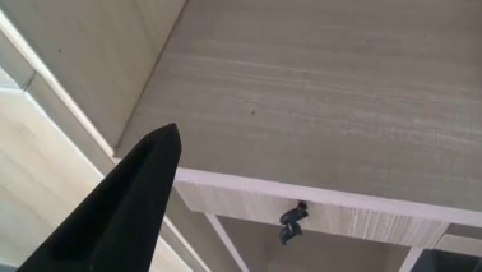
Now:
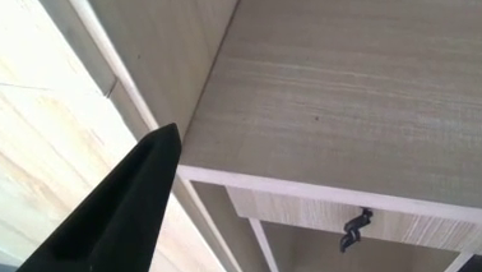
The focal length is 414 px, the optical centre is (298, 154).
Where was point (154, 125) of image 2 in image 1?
[84, 119]
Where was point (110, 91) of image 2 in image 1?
[27, 84]
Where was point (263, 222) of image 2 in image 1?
[219, 217]
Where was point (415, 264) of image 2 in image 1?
[386, 262]
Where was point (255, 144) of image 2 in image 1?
[192, 138]
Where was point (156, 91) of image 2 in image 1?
[83, 85]
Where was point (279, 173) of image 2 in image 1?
[213, 165]
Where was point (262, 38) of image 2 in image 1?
[208, 34]
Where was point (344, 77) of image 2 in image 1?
[285, 72]
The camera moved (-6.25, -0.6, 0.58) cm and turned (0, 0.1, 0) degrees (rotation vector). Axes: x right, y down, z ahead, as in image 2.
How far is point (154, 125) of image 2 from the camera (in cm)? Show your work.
Same point in image 1: (84, 119)
Lens distortion: small
With the camera's turn undone = (84, 119) rotated by (0, -0.1, 0) degrees = (83, 119)
Disparity in x = 83 - 154 = -71 px
Pixels from centre = 83 - 298 = -215 px
Depth = (focal length * move right - pixels from centre * move ahead) / disparity = (414 * (-6.25) - (-215) * 0.58) / (-71) = (-2587.5 - (-124.7)) / (-71) = -2462.8 / (-71) = 34.7 cm
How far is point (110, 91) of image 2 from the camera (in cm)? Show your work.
Same point in image 1: (27, 84)
Lens distortion: small
With the camera's turn undone = (27, 84) rotated by (0, -0.1, 0) degrees = (26, 84)
Disparity in x = 26 - 110 = -84 px
Pixels from centre = 26 - 298 = -272 px
Depth = (focal length * move right - pixels from centre * move ahead) / disparity = (414 * (-6.25) - (-272) * 0.58) / (-84) = (-2587.5 - (-157.76)) / (-84) = -2429.74 / (-84) = 28.9 cm
